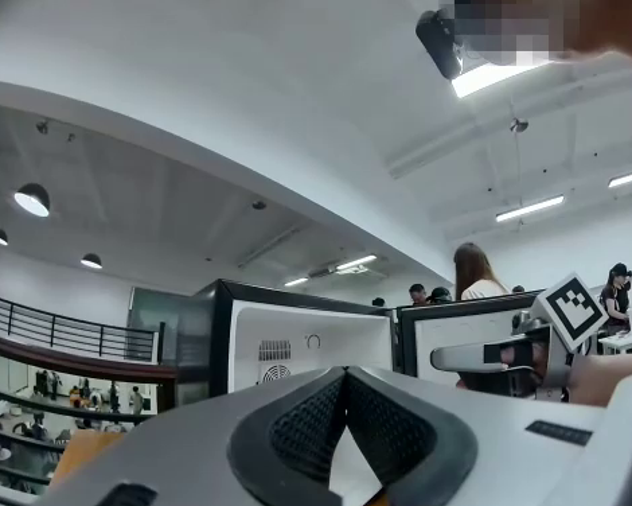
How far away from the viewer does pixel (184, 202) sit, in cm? About 311.1 centimetres
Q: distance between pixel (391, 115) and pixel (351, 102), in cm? About 52.3 centimetres
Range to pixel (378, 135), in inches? About 97.0 inches
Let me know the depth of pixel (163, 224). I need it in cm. About 356.7 centimetres
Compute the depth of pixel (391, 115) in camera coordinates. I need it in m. About 2.179 metres
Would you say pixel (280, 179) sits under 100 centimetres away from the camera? No
